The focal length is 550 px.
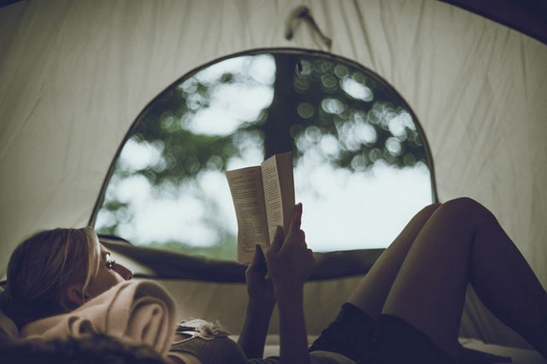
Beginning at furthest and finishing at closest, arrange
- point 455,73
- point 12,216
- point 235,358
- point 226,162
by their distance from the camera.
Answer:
point 226,162
point 455,73
point 12,216
point 235,358

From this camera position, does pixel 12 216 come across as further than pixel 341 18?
No

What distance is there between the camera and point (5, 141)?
187 centimetres

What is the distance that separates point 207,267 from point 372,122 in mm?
5099

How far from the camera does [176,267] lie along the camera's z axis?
221 centimetres

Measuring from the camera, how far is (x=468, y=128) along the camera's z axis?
2256mm

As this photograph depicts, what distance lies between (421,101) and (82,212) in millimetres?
1485

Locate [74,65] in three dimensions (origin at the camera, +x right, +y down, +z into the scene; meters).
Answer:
(-0.74, -0.44, 2.06)

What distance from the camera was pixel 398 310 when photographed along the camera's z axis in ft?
3.66

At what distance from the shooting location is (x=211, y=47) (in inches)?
92.9

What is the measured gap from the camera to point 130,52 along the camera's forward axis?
86.8 inches

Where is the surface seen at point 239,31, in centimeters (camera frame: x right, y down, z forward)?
(-15, -65, 236)

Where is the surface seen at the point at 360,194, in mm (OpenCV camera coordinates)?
(1126, 161, 7172)

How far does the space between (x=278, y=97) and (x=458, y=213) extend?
4998 millimetres

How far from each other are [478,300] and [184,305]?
3.75 ft

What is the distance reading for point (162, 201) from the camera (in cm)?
741

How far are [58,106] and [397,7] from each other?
1.41 metres

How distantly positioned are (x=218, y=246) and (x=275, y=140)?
1844mm

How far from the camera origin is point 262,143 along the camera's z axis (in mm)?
6680

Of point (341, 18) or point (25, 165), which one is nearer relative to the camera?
point (25, 165)

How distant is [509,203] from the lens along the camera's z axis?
2.13 meters

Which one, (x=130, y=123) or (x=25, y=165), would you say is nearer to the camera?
(x=25, y=165)

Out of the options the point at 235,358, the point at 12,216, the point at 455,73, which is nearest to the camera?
the point at 235,358
